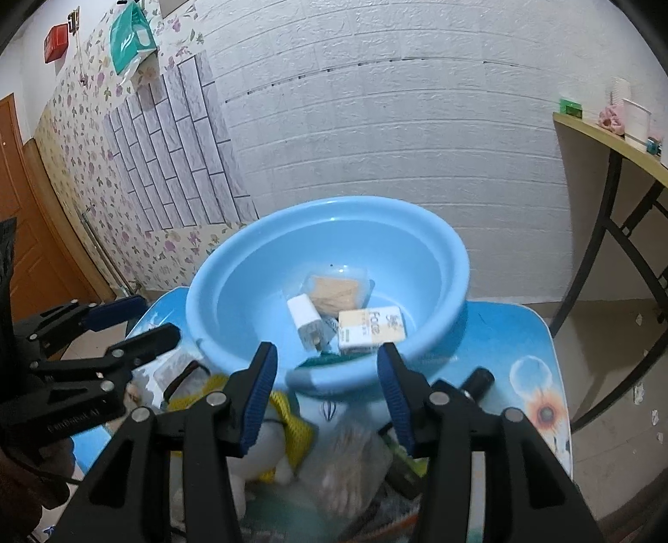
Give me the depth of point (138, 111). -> 60.5 centimeters
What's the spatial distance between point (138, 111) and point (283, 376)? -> 101.4 centimeters
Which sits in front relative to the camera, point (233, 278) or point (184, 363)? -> Point (184, 363)
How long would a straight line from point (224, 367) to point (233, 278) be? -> 14.5 centimeters
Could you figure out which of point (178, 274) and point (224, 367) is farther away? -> Point (178, 274)
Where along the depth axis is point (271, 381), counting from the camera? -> 10.2 centimeters
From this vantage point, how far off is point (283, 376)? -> 13.6 centimeters
